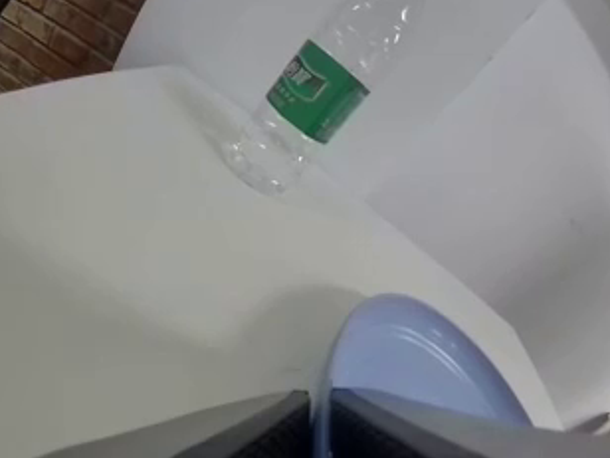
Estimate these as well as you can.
gripper opening for the green label:
5.6 cm
measured distance the bottle at (353, 52) to the green label at (313, 94):
4.1 cm
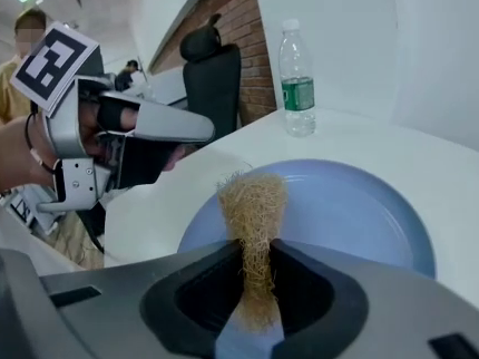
measured distance the green label at (299, 93) to the bottle at (293, 60):
6.1 cm
